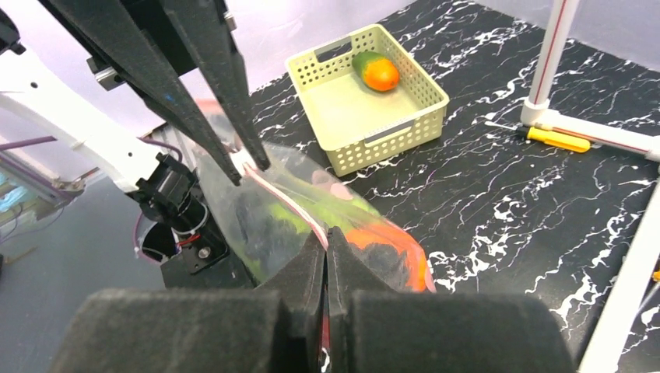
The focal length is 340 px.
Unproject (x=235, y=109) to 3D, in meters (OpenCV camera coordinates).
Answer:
(-0.043, -0.036, 0.152)

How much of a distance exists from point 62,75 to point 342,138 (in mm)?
540

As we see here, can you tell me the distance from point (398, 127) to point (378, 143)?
0.042 meters

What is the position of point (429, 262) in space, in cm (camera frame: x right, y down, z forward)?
(13.3, 9.8, 45.5)

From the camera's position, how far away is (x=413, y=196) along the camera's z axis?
0.522 metres

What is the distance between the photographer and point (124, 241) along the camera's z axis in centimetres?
61.0

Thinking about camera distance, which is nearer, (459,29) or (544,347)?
(544,347)

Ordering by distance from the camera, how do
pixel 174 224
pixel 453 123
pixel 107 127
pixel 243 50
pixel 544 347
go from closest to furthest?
pixel 544 347 < pixel 107 127 < pixel 174 224 < pixel 453 123 < pixel 243 50

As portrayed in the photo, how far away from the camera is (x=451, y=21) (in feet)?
2.531

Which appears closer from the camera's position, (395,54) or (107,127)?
(107,127)

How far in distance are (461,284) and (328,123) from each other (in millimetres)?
383

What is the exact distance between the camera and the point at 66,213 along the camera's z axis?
69.8 cm

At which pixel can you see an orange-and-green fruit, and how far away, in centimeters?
(376, 71), 64.2 centimeters

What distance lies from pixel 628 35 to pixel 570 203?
0.346 metres

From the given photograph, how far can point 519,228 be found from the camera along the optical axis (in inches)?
17.83

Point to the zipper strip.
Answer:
(284, 198)

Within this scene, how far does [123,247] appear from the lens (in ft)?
1.978

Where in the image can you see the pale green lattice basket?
(366, 105)

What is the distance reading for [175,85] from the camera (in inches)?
5.52

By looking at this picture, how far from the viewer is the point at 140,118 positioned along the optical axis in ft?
2.476
